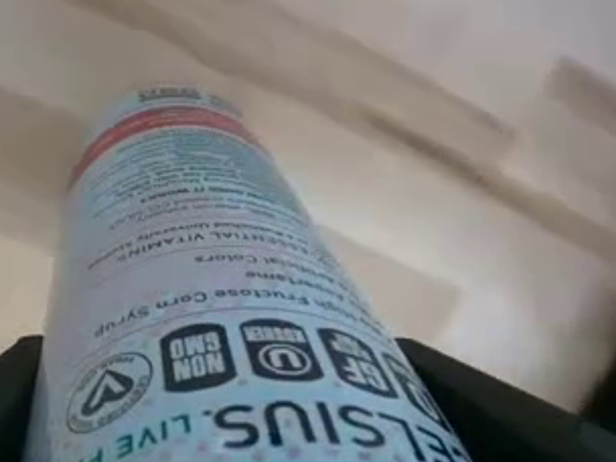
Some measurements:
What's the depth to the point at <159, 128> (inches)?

5.1

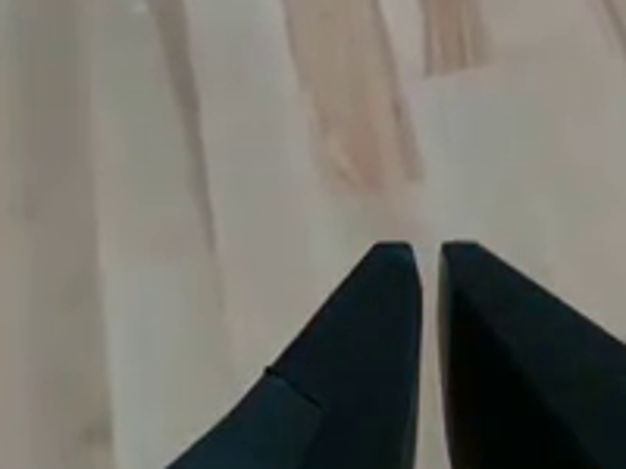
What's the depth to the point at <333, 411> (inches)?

2.8

